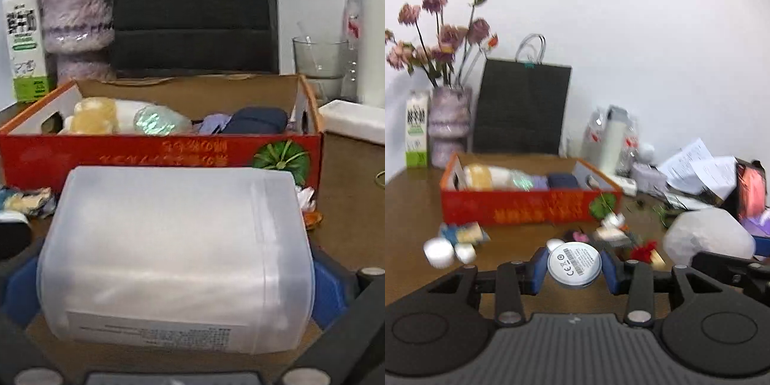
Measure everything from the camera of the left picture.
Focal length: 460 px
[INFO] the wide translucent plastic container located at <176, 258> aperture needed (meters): 0.071
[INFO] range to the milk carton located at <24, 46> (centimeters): 78.4
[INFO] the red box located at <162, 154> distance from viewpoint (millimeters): 416
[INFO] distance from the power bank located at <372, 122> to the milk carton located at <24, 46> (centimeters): 59.3
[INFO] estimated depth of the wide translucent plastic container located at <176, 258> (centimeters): 11.5
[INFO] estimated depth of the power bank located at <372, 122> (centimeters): 52.7
